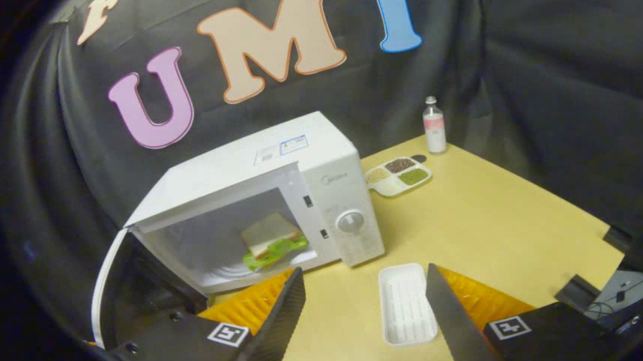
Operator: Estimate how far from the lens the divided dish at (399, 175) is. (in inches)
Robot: 24.3 inches
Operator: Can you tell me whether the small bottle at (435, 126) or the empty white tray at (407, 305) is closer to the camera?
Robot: the empty white tray
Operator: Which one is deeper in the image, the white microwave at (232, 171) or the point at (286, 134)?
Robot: the point at (286, 134)
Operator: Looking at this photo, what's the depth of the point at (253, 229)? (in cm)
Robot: 49.3 centimeters
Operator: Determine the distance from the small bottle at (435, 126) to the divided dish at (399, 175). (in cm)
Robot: 19.4 centimeters
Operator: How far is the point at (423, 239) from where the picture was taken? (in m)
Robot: 0.423 meters
